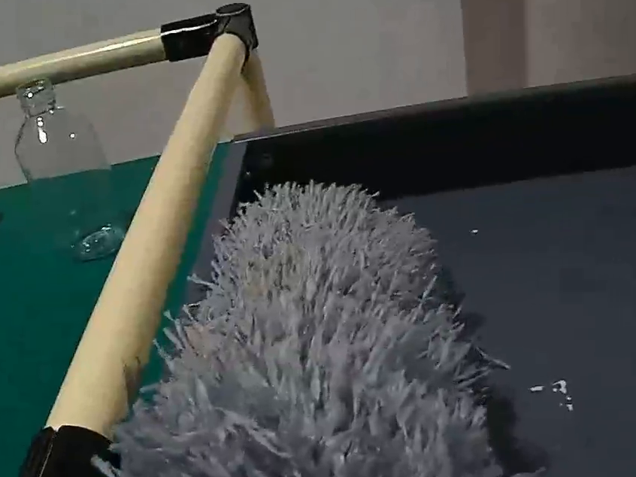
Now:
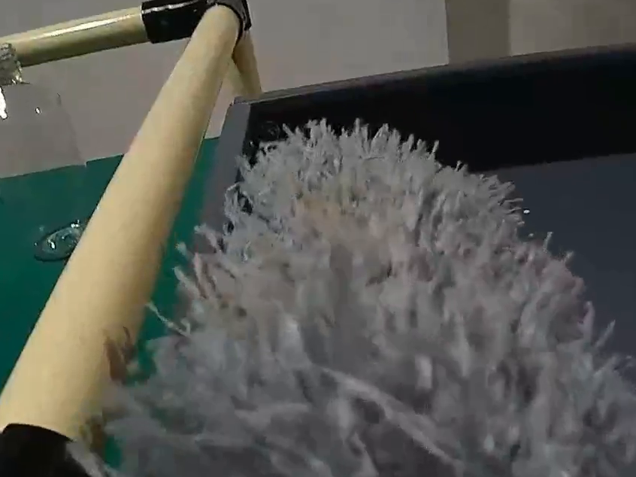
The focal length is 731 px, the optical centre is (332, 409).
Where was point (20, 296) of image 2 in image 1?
[59, 295]
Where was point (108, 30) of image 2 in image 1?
[132, 50]
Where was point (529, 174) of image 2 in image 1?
[483, 195]
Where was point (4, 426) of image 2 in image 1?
[59, 426]
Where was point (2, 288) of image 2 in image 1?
[44, 287]
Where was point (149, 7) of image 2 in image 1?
[167, 30]
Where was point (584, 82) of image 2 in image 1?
[530, 120]
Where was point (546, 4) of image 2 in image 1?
out of view
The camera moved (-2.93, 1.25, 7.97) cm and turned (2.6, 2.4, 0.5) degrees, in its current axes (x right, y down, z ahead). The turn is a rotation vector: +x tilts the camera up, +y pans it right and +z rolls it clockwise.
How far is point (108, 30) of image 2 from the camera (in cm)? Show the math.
Match in image 1: (132, 50)
Lens distortion: too large to triangulate
Estimated depth: about 54.1 cm
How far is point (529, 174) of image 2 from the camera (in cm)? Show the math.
Match in image 1: (483, 195)
Lens distortion: small
With the camera's turn undone = (483, 195) rotated by (-2.6, -2.4, -0.5) degrees = (448, 231)
Disparity in x = 448 - 529 = -81 px
Pixels from centre = 448 - 332 = 116 px
Depth = (focal length * move right - pixels from centre * move ahead) / disparity = (731 * (-2.93) - 116 * 7.97) / (-81) = (-2141.83 - 924.52) / (-81) = -3066.35 / (-81) = 37.9 cm
